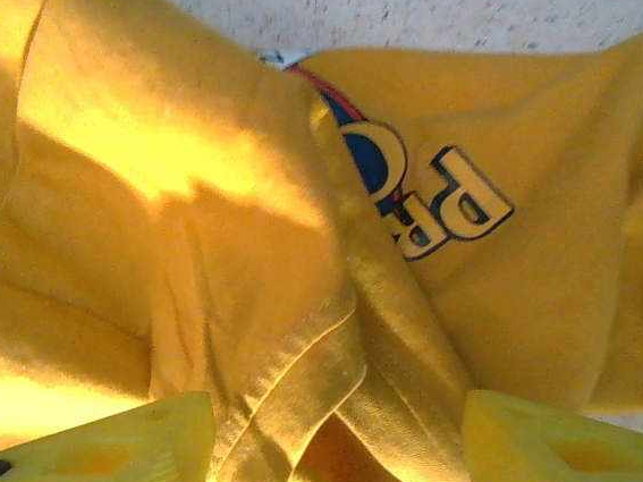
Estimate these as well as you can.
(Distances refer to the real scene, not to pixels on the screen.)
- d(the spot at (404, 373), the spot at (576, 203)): 69mm
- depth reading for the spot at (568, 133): 135mm
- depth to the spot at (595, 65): 139mm
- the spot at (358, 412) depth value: 123mm
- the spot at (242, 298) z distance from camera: 132mm
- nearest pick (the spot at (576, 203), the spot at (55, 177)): The spot at (576, 203)
